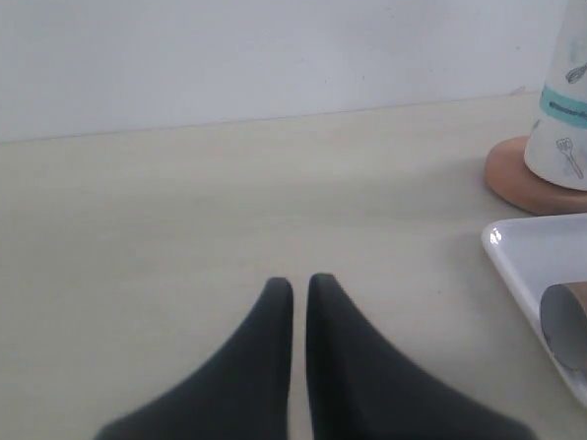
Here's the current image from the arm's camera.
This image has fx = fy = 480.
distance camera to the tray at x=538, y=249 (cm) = 40.2
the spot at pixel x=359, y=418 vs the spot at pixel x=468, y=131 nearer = spot at pixel x=359, y=418
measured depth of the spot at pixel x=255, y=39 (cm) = 61.4
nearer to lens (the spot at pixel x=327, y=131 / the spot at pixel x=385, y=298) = spot at pixel x=385, y=298
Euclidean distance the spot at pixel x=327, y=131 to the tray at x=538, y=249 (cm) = 31.3
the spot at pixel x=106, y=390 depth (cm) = 32.4
